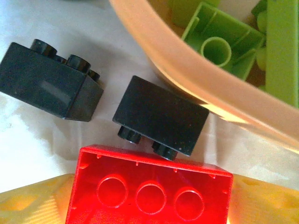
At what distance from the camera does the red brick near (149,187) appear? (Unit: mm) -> 77 millimetres.
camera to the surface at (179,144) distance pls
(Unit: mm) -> 67 millimetres.
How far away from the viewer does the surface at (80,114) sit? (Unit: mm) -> 80 millimetres.
